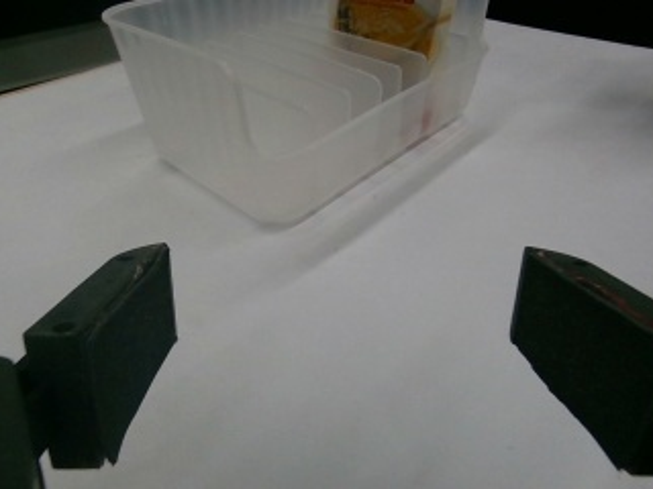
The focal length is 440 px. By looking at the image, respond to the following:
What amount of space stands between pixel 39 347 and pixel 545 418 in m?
0.17

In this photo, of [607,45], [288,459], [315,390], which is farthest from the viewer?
[607,45]

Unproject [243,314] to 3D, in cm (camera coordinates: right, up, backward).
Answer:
(-3.9, -3.3, -20.3)

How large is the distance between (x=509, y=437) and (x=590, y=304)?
0.359 ft

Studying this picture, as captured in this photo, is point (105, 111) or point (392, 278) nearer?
point (392, 278)

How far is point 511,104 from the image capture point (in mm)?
376

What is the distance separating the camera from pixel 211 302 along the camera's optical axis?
0.21 metres

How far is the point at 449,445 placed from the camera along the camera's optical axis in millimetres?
163

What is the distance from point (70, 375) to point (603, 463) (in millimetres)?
177

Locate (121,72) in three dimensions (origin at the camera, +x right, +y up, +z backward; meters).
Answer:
(-0.199, 0.167, -0.416)

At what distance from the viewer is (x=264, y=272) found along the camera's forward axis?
0.734ft

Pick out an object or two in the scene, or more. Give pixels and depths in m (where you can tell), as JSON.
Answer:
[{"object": "bin", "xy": [205, 113], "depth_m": 0.224}, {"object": "pouch", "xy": [388, 23]}]

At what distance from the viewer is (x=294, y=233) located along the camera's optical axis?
24.6 centimetres

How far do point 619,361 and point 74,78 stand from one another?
0.47 metres

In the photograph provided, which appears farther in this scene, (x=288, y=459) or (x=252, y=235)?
(x=252, y=235)

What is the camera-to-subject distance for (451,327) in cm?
20.3

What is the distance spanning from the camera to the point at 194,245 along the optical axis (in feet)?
0.78

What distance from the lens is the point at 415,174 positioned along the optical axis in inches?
11.58
